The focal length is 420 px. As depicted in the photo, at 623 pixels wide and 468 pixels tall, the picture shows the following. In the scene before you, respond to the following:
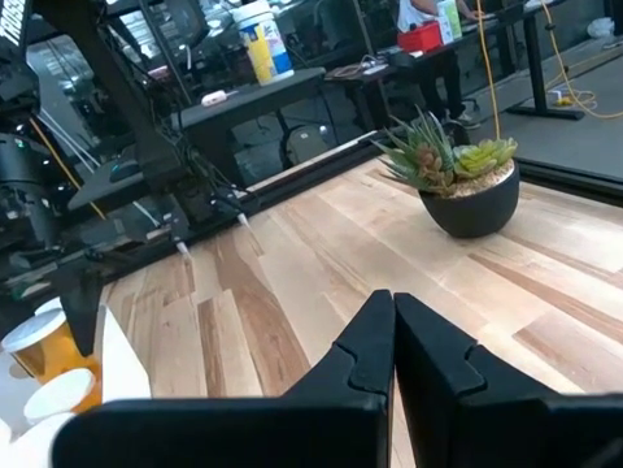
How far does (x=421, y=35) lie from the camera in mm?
2313

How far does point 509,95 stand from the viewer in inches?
136.15

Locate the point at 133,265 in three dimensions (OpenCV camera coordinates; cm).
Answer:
(-29.0, 5.2, 72.4)

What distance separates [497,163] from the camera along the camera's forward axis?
39.1cm

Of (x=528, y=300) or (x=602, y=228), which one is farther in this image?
(x=602, y=228)

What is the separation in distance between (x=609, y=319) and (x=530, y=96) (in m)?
3.73

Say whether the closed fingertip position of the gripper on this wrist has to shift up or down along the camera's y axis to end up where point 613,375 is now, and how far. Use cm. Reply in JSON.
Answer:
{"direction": "down", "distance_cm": 6.5}

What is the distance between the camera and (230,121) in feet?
3.97

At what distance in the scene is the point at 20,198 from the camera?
377mm

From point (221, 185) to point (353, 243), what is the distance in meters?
0.35

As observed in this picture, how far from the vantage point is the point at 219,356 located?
0.41 meters

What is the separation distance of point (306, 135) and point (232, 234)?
8.976 ft

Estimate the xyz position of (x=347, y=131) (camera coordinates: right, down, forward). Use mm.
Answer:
(289, -803, 3303)

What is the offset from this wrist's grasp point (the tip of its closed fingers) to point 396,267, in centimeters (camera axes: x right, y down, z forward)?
(6.6, 1.5, 31.8)

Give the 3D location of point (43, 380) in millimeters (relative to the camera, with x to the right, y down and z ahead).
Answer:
(-217, 119, 365)

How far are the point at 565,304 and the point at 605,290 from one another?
3.1cm

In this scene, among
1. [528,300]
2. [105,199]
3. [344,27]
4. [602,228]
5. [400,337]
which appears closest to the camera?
[400,337]

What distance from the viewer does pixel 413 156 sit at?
0.42m

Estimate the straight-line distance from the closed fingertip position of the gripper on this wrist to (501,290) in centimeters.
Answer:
26.5

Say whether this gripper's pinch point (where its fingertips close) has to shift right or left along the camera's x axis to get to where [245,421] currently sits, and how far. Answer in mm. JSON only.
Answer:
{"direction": "left", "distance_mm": 28}

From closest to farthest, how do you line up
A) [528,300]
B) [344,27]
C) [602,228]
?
1. [528,300]
2. [602,228]
3. [344,27]

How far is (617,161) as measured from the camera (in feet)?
6.68

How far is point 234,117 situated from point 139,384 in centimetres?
94.5

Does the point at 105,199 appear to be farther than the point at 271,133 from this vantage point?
No

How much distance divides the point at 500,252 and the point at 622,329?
13.5 cm

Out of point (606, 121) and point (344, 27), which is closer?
point (606, 121)

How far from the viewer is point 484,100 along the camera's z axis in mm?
3455
